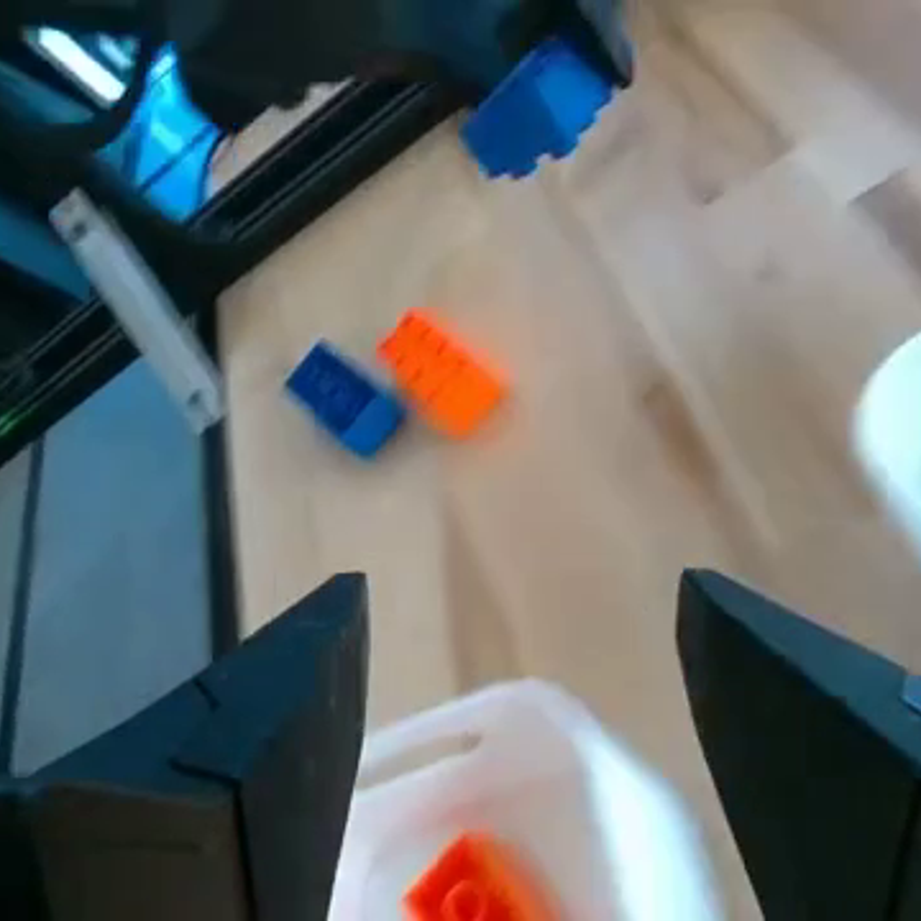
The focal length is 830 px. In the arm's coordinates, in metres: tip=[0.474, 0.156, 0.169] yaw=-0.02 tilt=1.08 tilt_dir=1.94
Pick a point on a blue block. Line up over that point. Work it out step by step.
Blue block: at (354, 408)
Spot straight below the gripper: (844, 815)
Offset right in the picture: about -0.161 m
Offset up in the picture: about 0.188 m
Picture right, in the arm's axes = (cos(yaw), sin(yaw)) = (cos(-0.02), sin(-0.02)) = (1.000, -0.020)
Picture up, in the arm's axes = (-sin(yaw), cos(yaw)) = (0.020, 1.000)
Move = offset right * picture right + offset up * picture up = -0.161 * (1.000, -0.020) + 0.188 * (0.020, 1.000) = (-0.157, 0.191) m
New position = tip + move = (0.474, 0.156) + (-0.157, 0.191) = (0.317, 0.347) m
Length of the move = sqrt((-0.157)^2 + 0.191^2) = 0.247 m
Lined up to begin with (within 0.02 m)? 0.247 >= 0.02, so no
